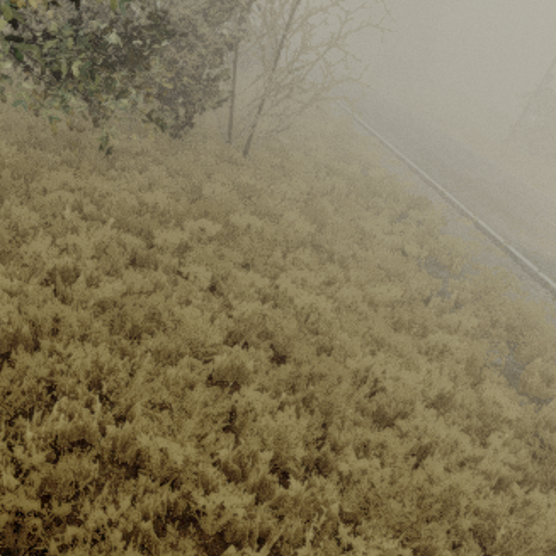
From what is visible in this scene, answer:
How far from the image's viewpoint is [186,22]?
11.8 meters

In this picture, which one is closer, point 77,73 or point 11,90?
point 77,73

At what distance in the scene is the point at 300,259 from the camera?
975cm

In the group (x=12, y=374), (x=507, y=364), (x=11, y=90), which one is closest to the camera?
(x=12, y=374)

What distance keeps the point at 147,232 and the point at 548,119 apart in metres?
33.2

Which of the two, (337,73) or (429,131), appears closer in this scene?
(429,131)

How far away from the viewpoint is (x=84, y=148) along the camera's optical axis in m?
10.2

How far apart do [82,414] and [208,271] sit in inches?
141

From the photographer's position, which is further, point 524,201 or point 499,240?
point 524,201

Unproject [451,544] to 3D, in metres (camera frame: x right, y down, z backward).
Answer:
(1.61, 2.50, -5.44)

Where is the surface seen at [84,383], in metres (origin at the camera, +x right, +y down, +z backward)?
(-1.94, 1.03, -5.33)

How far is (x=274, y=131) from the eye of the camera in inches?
518

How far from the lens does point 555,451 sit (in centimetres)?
724

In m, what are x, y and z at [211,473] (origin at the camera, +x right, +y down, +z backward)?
(-0.61, 1.73, -4.93)

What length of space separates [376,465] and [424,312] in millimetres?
4117

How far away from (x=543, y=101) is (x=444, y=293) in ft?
95.5

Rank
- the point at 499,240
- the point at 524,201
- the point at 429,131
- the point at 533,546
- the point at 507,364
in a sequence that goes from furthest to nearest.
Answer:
the point at 429,131
the point at 524,201
the point at 499,240
the point at 507,364
the point at 533,546

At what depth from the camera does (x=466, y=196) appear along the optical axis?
729 inches

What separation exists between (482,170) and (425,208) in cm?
1121

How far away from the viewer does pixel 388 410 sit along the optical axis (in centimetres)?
679

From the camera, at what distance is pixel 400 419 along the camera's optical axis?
695 cm

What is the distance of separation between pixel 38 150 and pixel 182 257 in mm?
3860

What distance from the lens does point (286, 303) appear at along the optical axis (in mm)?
8156
